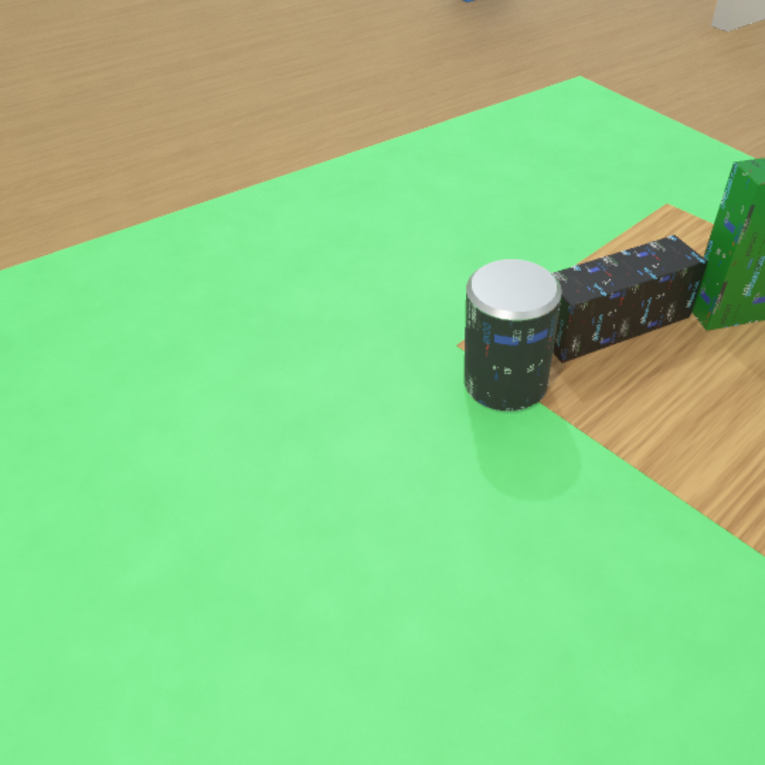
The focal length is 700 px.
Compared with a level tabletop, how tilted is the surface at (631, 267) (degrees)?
about 0 deg
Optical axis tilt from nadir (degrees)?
about 45 deg
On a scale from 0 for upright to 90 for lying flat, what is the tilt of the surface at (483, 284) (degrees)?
about 90 deg
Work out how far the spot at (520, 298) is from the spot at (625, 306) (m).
about 0.139 metres
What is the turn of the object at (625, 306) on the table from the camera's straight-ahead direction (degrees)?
about 71 deg
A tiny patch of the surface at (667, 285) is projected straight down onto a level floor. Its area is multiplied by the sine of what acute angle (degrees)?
about 0 deg
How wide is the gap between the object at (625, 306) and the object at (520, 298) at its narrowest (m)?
about 0.021 metres
